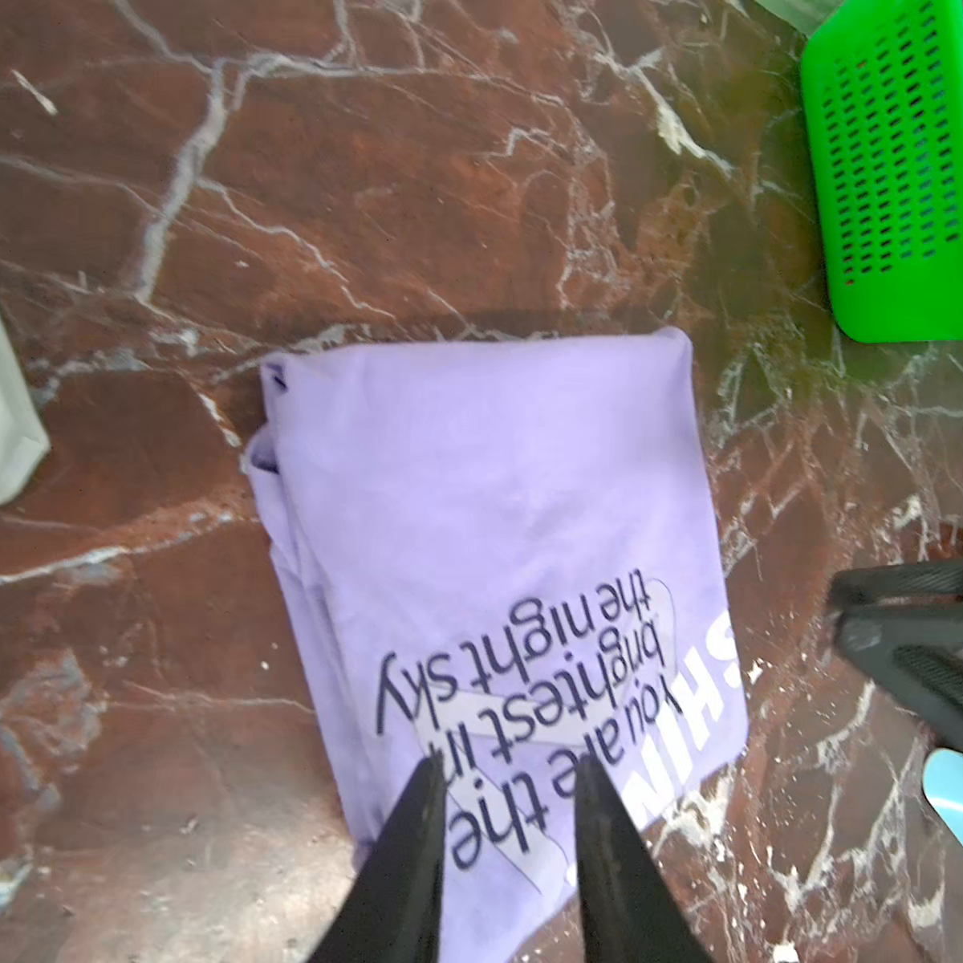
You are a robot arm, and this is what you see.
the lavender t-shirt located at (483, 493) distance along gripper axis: 0.113 m
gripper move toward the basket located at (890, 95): 0.229 m to the right, 0.134 m up and 0.315 m forward
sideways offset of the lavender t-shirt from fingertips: 0.008 m to the left
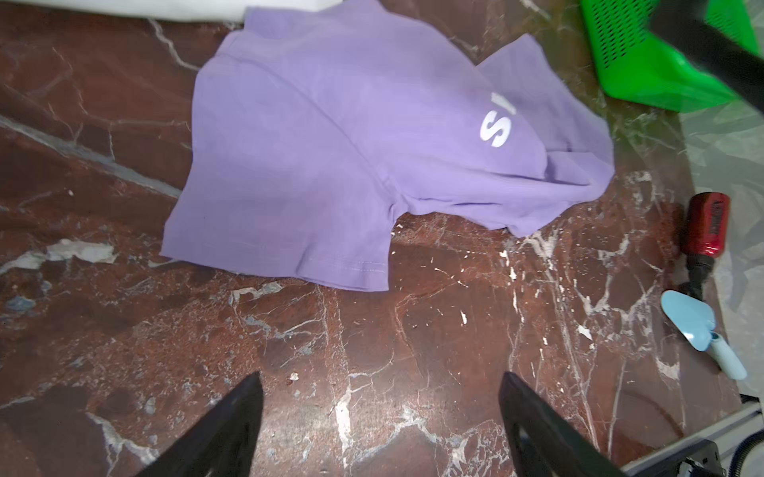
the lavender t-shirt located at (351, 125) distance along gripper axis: 0.181 m
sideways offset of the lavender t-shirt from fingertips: 0.022 m to the left
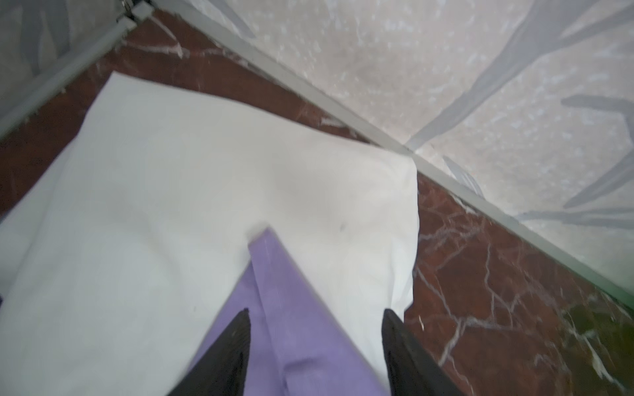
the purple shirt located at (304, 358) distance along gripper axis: 0.036 m
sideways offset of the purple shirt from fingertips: 0.007 m to the left
